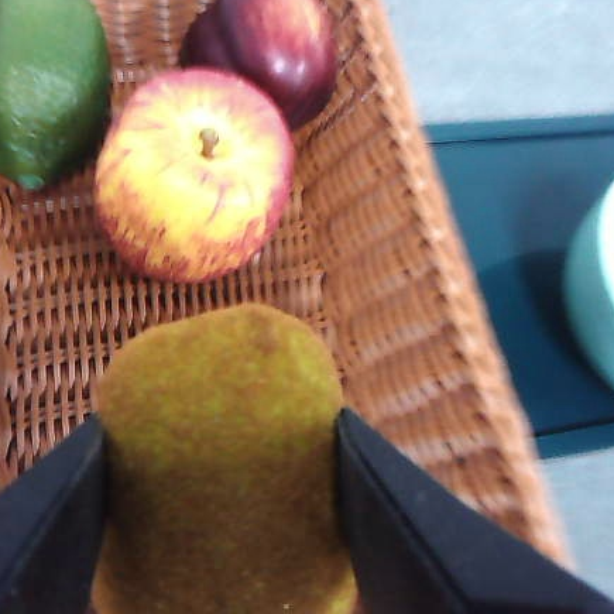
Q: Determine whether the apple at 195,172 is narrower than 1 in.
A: nope
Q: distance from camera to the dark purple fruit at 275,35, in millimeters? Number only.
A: 240
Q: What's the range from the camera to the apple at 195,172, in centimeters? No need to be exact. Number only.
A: 21
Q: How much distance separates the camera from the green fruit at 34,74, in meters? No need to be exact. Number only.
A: 0.23
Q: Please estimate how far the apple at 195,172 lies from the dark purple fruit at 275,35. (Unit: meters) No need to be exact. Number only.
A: 0.07
